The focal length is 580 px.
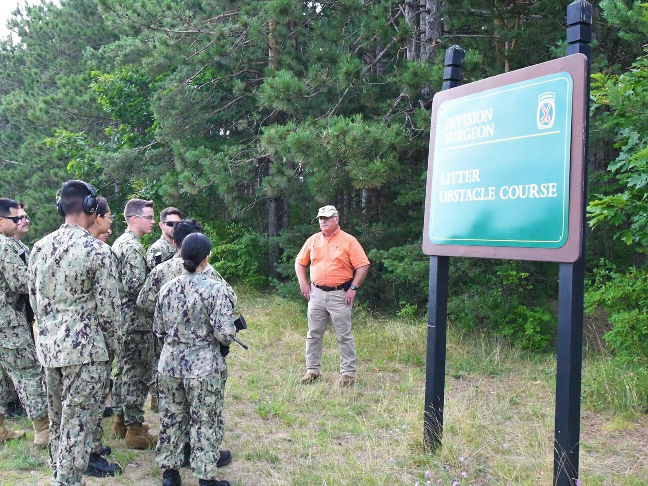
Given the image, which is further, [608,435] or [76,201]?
[608,435]

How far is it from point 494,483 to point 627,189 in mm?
3203

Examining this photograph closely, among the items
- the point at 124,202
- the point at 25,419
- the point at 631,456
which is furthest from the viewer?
the point at 124,202

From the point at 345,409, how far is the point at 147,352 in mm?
2004

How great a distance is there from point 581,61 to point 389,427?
3.38m

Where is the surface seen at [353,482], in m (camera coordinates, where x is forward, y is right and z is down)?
(3.99, 0.20, 1.66)

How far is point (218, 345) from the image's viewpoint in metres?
3.97

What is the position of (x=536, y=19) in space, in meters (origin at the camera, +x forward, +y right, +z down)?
(9.20, 3.40, -3.58)

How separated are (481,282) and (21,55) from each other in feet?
81.7

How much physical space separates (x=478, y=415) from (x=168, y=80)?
11.0m

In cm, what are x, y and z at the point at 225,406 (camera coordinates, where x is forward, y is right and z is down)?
(592, -101, 168)

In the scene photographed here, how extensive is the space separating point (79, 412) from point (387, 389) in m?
3.40

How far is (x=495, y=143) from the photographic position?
158 inches

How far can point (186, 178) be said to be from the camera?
10294 millimetres

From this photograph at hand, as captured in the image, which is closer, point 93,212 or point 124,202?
point 93,212

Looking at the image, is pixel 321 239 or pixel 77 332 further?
pixel 321 239

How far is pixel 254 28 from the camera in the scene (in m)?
10.4

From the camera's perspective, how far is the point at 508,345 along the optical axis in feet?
26.4

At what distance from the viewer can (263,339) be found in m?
8.87

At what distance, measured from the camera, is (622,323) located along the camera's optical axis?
19.7 ft

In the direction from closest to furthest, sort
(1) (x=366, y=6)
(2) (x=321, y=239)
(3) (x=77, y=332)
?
1. (3) (x=77, y=332)
2. (2) (x=321, y=239)
3. (1) (x=366, y=6)

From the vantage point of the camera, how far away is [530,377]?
6726mm

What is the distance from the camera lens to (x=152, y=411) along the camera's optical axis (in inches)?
225
